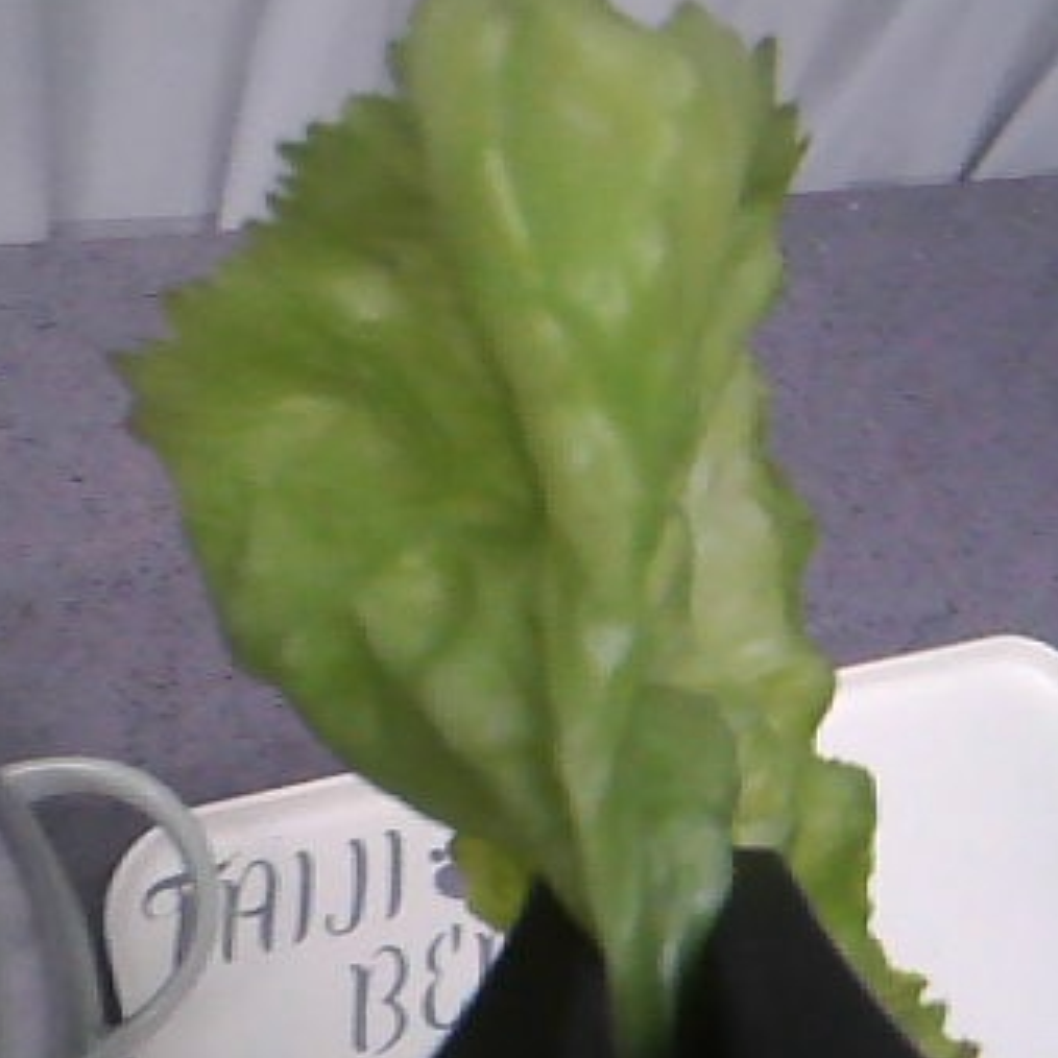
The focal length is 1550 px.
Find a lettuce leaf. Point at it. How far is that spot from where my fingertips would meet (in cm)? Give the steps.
Where the fingertips would meet: pixel (650, 959), depth ≈ 12.0 cm
Lettuce leaf: pixel (455, 411), depth ≈ 10.7 cm
Ahead = object depth - fingertip depth = 10.7 - 12.0 = -1.3 cm
Right of the fingertips ≈ -1.4 cm
Down from the fingertips ≈ -4.1 cm
Straight-line distance = √(ahead² + right² + down²) = √((-1.3)² + (-1.4)² + (-4.1)²) = 4.5 cm
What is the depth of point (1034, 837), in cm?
57.9
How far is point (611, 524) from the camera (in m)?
0.096
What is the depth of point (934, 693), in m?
0.601
